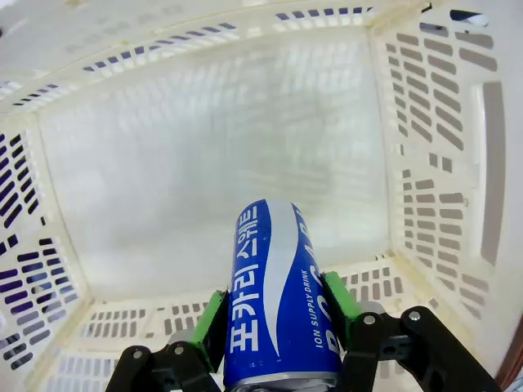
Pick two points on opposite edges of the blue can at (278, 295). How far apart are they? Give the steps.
Real size ≈ 4.1 cm
Opposite edges: (230, 295), (323, 295)
Size in the image = 323 − 230 = 93 px
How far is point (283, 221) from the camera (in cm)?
16.4
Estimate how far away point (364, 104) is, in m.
0.250
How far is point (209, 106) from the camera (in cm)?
24.8
